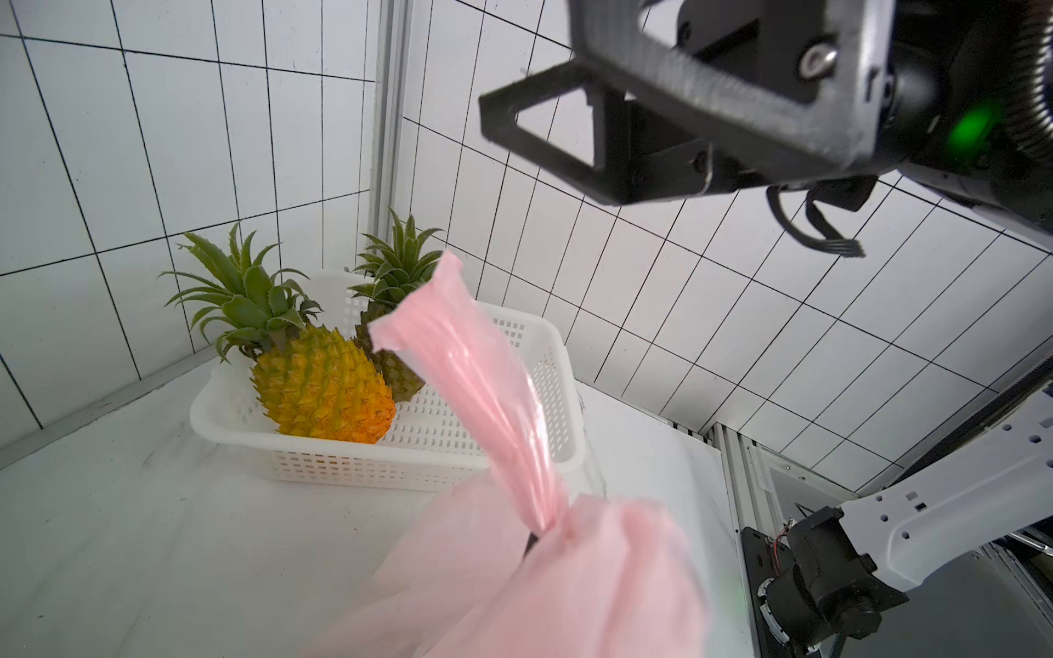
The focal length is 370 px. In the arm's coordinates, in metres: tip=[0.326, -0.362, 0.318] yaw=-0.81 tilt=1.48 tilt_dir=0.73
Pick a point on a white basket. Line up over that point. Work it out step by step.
White basket: pixel (399, 461)
Spot straight below the gripper: below the image
Offset right in the image ≈ -0.067 m
Offset up in the image ≈ 0.162 m
Image right, in the arm's axes = (cos(yaw), sin(yaw)) = (cos(-0.81), sin(-0.81)) = (0.689, -0.724)
Image up, in the arm's axes = (-sin(yaw), cos(yaw)) = (0.724, 0.689)
Move = offset right * image right + offset up * image up = -0.067 * (0.689, -0.724) + 0.162 * (0.724, 0.689) = (0.071, 0.160) m
New position = tip + move = (0.326, -0.362) + (0.071, 0.160) = (0.397, -0.202) m
Distance to move = sqrt(0.071^2 + 0.160^2) = 0.175 m
Lined up to begin with (within 0.02 m)? 0.175 >= 0.02, so no
